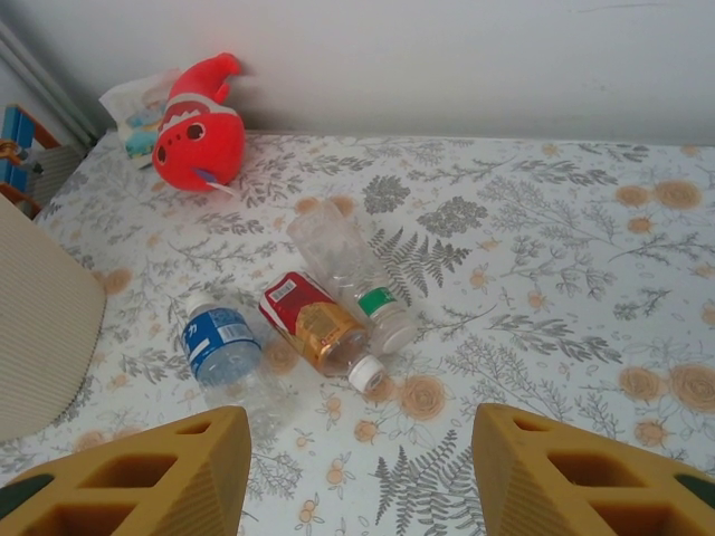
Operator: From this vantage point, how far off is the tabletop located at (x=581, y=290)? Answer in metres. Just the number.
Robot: 0.406
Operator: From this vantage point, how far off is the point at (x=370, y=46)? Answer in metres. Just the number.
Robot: 0.547
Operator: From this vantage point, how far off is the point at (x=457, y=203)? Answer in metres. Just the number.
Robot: 0.496
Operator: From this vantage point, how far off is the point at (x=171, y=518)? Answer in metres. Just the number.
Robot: 0.058
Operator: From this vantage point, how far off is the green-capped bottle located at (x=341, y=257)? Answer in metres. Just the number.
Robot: 0.430
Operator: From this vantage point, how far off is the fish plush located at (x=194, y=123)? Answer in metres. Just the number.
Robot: 0.543
